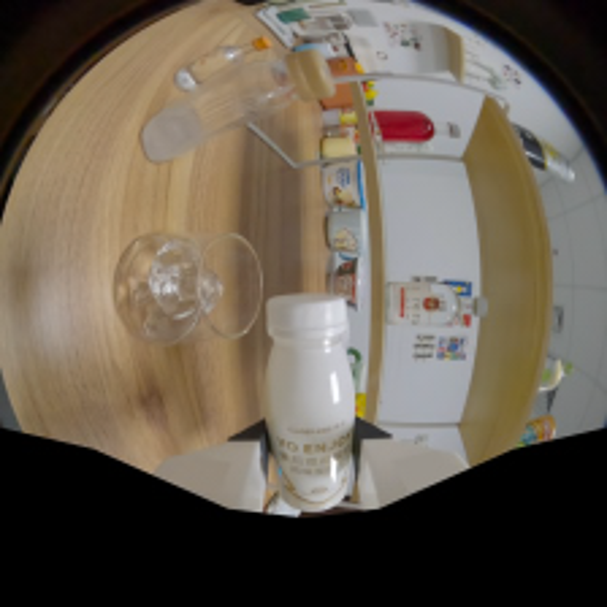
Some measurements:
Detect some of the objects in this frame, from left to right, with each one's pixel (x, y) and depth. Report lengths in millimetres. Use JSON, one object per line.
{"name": "clear wine glass", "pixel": [169, 288], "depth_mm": 113}
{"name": "yellow container", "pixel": [331, 147], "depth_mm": 543}
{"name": "yellow container", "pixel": [348, 117], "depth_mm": 546}
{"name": "wooden shelf", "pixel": [367, 142], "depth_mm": 162}
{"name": "red bottle", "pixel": [394, 126], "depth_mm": 166}
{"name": "clear bottle with label", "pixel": [407, 302], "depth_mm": 180}

